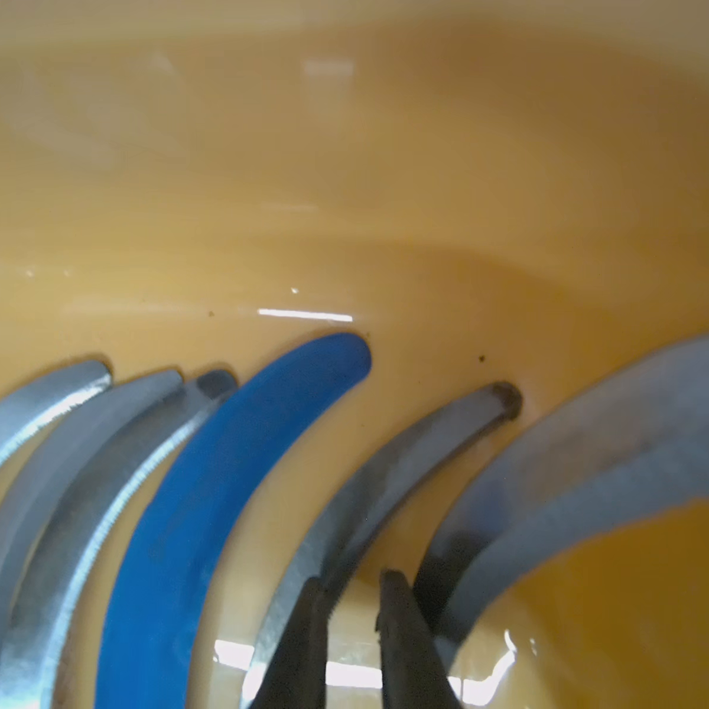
The remaining forward travel before the fingers are even with the grey-bladed sickle at (61, 390) is 0.9 inches.
The arm's lateral step to align the jaws with the grey-bladed sickle at (61, 390) is 2.6 inches to the left.
